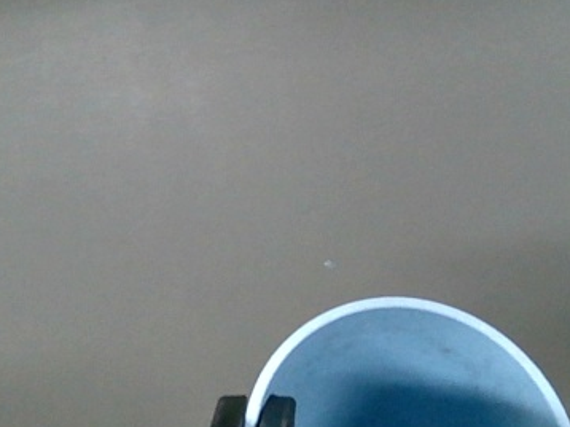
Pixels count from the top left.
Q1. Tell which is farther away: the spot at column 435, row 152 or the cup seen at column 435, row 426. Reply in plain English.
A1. In terms of distance to the camera, between the spot at column 435, row 152 and the cup seen at column 435, row 426 the larger belongs to the spot at column 435, row 152.

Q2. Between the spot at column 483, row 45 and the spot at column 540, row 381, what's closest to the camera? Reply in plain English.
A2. Of the two, the spot at column 483, row 45 and the spot at column 540, row 381, the one nearest the camera is the spot at column 540, row 381.

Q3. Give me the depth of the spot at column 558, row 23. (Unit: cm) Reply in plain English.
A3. Measured from the camera, the spot at column 558, row 23 is 52.5 centimetres away.

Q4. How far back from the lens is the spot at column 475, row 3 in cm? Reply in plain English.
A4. From the viewpoint of this photo, the spot at column 475, row 3 is 52.9 centimetres away.

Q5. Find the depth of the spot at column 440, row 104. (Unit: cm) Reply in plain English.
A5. Measured from the camera, the spot at column 440, row 104 is 54.1 centimetres away.

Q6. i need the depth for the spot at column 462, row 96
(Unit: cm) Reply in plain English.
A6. Seen from the camera, the spot at column 462, row 96 lies at a depth of 53.9 centimetres.

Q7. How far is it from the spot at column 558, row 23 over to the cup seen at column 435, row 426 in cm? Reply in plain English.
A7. The distance from the spot at column 558, row 23 to the cup seen at column 435, row 426 is 44.8 centimetres.

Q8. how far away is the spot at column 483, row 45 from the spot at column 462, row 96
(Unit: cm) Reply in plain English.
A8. The direct distance between the spot at column 462, row 96 and the spot at column 483, row 45 works out to 4.6 centimetres.

